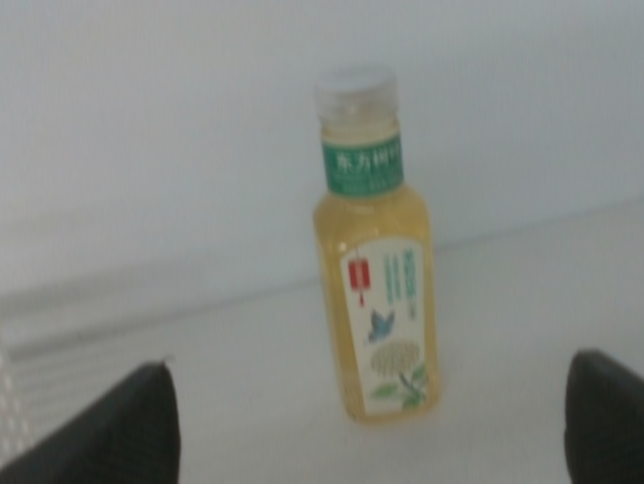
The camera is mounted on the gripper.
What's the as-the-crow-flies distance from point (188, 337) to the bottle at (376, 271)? 8.3 inches.
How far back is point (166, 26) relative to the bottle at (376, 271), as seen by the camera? 3.3 inches.
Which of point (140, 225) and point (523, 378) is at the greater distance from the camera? Point (140, 225).
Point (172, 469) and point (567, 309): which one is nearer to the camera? Point (172, 469).
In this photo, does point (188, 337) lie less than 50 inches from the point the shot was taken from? Yes.
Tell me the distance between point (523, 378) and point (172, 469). 13.0 inches.
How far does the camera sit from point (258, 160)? 18.8 inches.
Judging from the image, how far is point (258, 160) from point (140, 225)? 3.9 inches.
